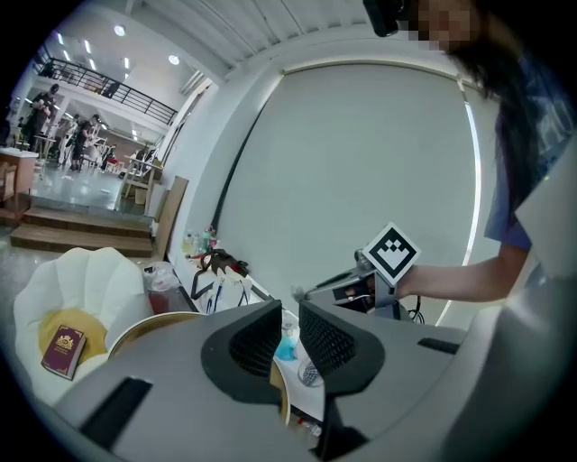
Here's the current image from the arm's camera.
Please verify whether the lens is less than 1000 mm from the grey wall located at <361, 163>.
Yes.
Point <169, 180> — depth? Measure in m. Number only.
1.53
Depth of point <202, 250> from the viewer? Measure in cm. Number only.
106
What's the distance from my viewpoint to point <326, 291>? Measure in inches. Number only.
8
